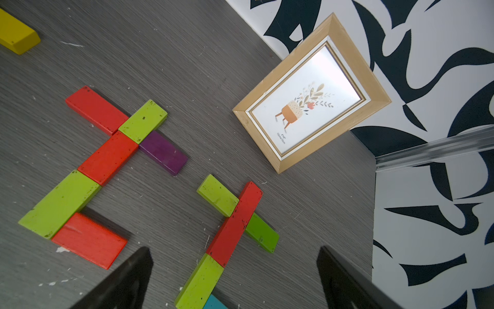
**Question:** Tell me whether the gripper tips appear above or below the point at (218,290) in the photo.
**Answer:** Above

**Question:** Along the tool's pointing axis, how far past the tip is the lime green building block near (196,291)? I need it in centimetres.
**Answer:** 5.4 centimetres

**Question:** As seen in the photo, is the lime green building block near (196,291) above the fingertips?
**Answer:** No

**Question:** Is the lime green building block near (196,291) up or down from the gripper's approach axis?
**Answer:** Down

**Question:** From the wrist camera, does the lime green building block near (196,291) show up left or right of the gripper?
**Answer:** Left

